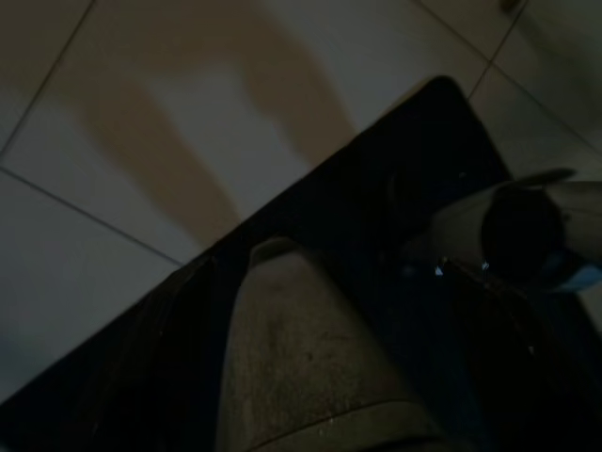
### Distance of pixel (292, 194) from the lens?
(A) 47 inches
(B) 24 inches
(B)

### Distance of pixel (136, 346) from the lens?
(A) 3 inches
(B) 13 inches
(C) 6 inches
(A)

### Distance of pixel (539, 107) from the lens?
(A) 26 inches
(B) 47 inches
(A)

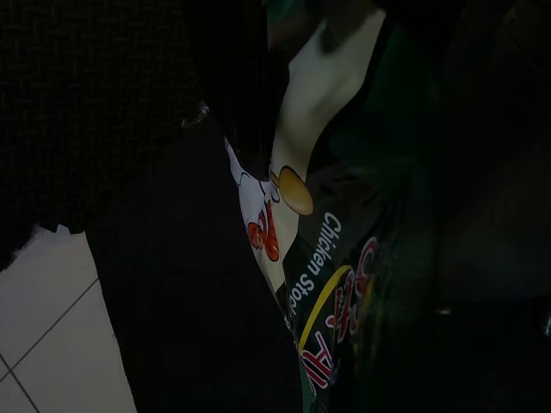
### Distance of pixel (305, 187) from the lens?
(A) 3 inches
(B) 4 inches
(A)

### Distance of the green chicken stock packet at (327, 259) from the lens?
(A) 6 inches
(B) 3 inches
(B)

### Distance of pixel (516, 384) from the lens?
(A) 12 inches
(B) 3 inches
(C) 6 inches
(C)

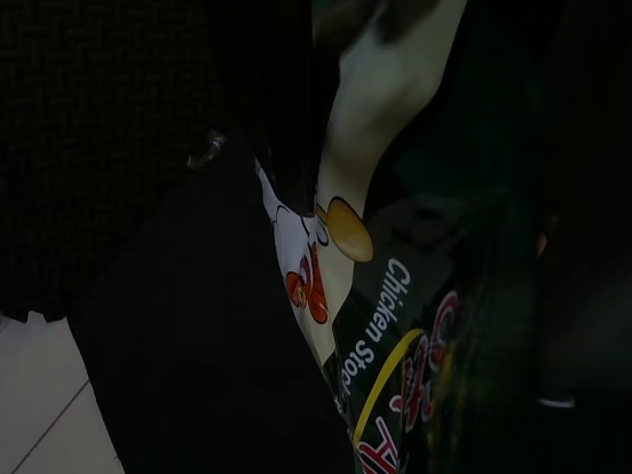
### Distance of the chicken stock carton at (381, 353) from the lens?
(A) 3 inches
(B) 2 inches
(A)

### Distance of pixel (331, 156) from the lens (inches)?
3 inches

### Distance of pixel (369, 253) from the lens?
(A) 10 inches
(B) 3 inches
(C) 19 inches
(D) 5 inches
(B)

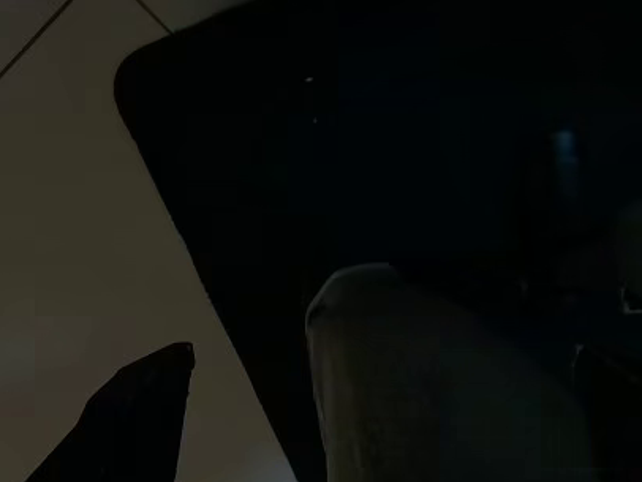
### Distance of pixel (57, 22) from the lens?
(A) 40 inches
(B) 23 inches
(B)

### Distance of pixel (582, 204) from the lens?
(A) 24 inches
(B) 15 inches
(A)

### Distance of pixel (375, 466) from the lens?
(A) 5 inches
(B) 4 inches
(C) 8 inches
(A)

